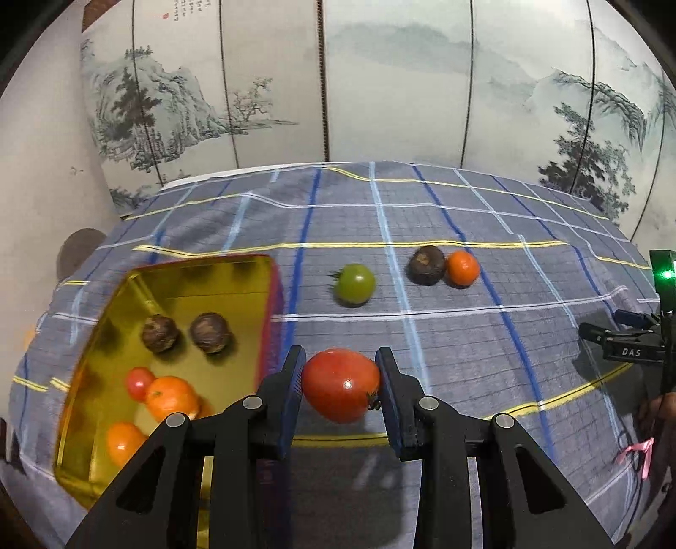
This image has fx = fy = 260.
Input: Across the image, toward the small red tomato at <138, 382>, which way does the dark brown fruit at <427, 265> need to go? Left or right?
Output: left
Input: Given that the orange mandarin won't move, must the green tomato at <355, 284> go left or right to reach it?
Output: left
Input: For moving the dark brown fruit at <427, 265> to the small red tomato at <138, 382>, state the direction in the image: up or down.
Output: down
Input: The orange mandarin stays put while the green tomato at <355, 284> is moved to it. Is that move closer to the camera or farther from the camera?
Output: closer
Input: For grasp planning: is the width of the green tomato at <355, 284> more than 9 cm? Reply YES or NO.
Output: NO
